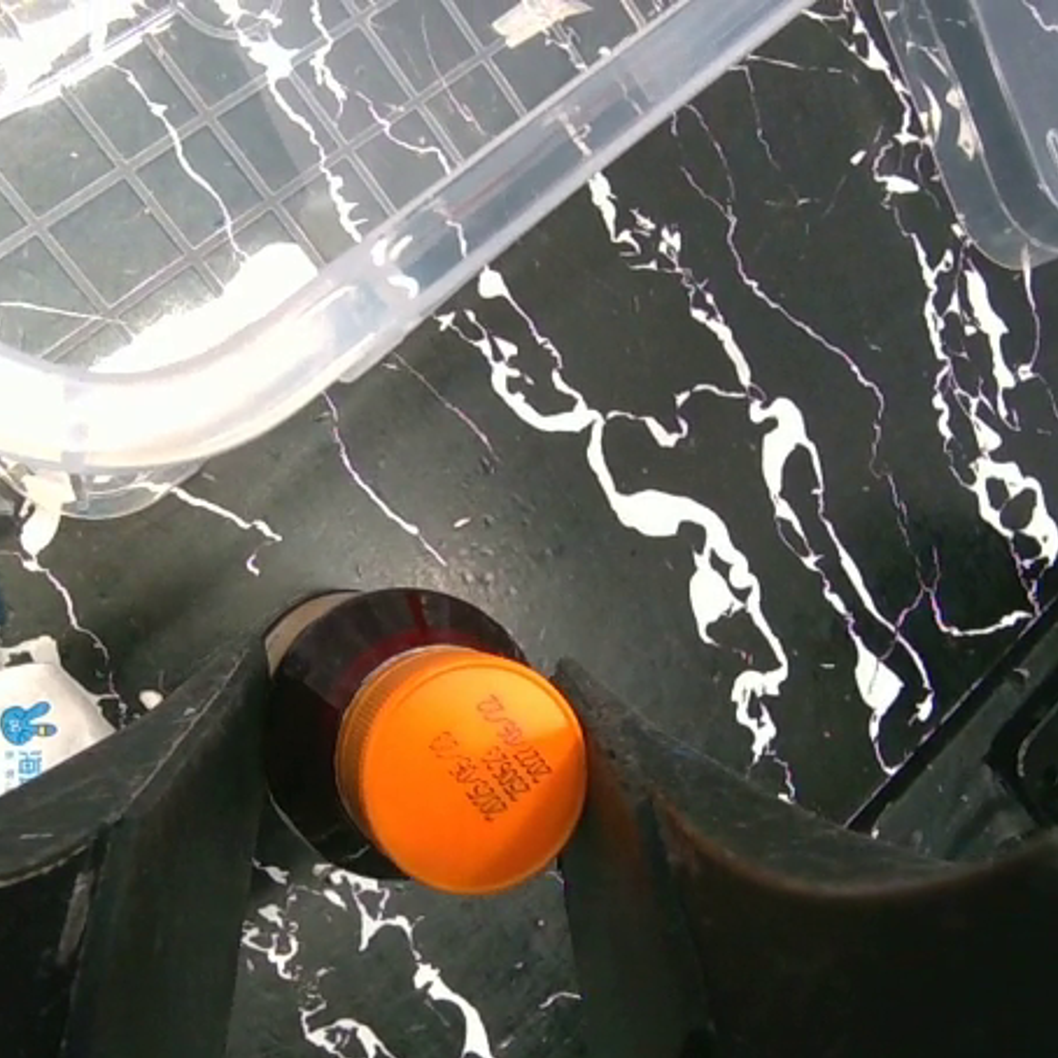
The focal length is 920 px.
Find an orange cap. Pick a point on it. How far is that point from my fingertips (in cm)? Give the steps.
Where the fingertips would meet: pixel (405, 682), depth ≈ 14.9 cm
Orange cap: pixel (462, 746), depth ≈ 10.6 cm
Forward = object depth − fingertip depth = 10.6 − 14.9 = -4.3 cm
Right of the fingertips ≈ 0.7 cm
Down from the fingertips ≈ 0.2 cm
Distance = √(forward² + right² + down²) = √((-4.3)² + 0.7² + 0.2²) = 4.4 cm
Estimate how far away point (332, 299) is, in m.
0.079
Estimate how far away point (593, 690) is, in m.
0.124
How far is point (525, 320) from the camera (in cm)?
22.0
